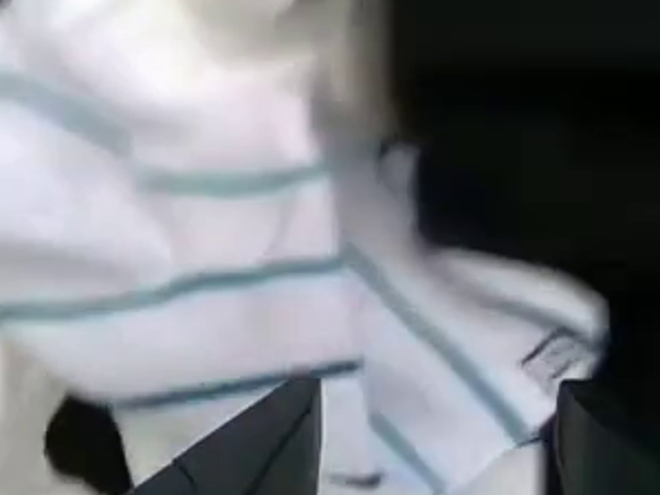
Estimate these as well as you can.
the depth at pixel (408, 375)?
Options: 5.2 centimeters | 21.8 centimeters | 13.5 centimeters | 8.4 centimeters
13.5 centimeters
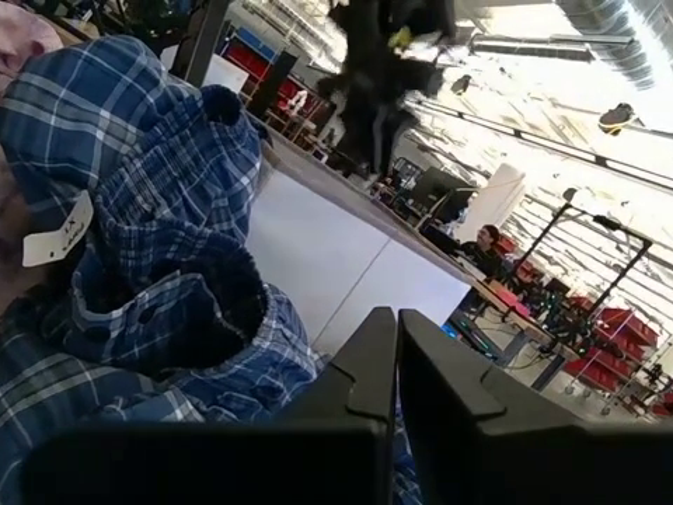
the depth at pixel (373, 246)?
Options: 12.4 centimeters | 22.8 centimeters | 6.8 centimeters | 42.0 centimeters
42.0 centimeters
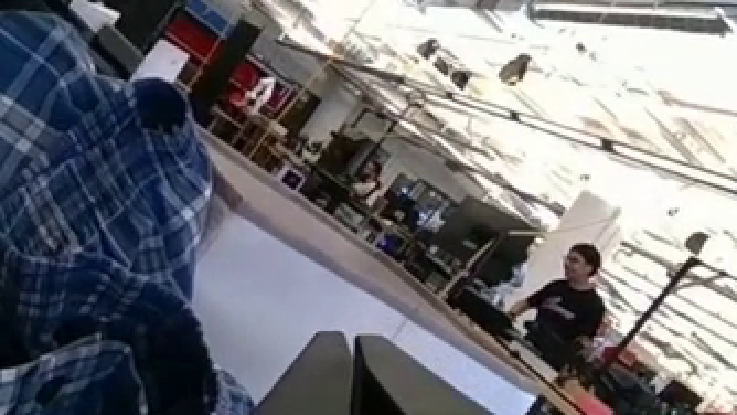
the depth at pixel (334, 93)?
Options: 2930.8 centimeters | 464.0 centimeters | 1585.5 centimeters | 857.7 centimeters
464.0 centimeters
